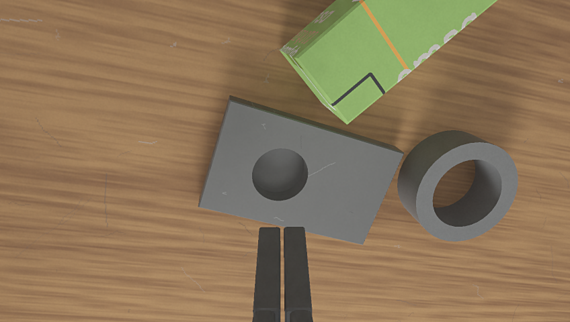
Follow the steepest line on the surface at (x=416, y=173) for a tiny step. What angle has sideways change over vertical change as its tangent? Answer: 0°.
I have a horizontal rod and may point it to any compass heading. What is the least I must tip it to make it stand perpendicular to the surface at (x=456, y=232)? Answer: 90°.
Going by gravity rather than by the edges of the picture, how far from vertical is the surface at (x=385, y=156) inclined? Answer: 90°.
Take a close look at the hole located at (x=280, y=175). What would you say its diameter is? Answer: 24 mm.
